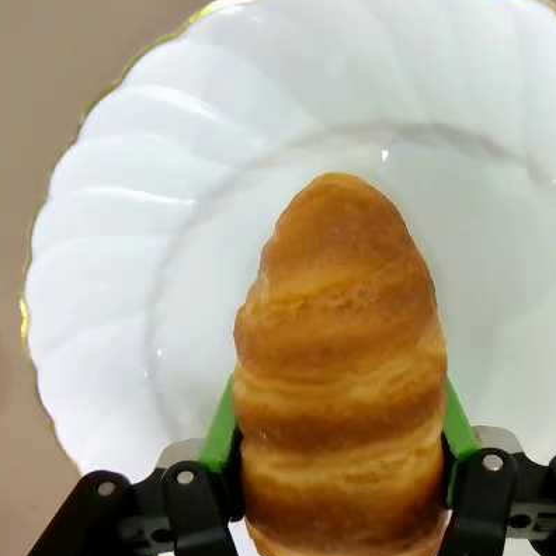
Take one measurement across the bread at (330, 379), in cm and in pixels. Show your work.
True span ≈ 4.9 cm
Opposite edges: (233, 379), (447, 379)
Span in pixels = 447 - 233 = 214 px
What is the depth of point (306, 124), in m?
0.123
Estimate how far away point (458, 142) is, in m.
0.122
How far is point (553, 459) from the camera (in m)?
0.097
